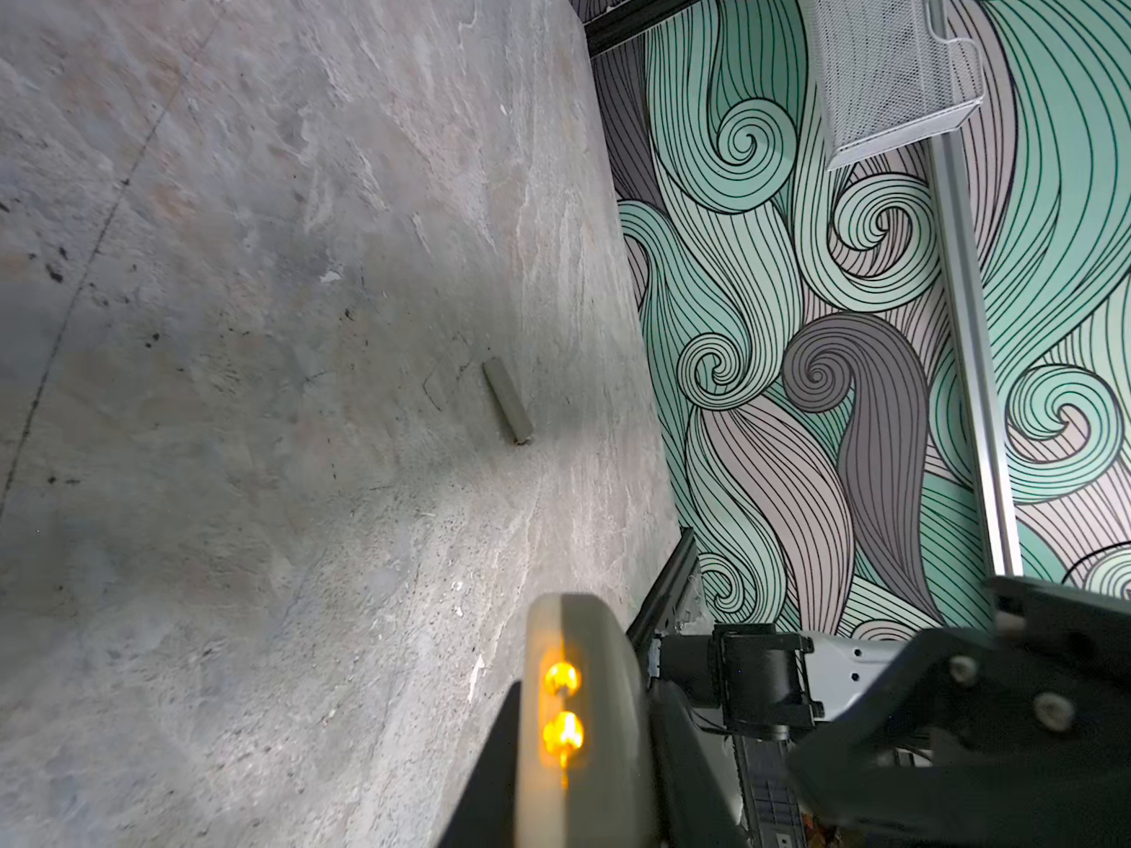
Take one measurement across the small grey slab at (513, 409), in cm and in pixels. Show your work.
Physical size ≈ 6.0 cm
Opposite edges: (491, 359), (528, 442)
Apparent size = sqrt((528 - 491)^2 + (442 - 359)^2) = 91 px
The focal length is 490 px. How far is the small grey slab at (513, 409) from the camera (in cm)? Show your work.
Distance from the camera = focal length * physical size / apparent size = 490 * 6.0 / 91 = 32.3 cm
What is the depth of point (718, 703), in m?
0.440
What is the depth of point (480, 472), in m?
0.300
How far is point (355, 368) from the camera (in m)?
0.227
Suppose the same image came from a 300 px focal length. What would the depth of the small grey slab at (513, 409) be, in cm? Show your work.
Distance from the camera = focal length * physical size / apparent size = 300 * 6.0 / 91 = 19.8 cm
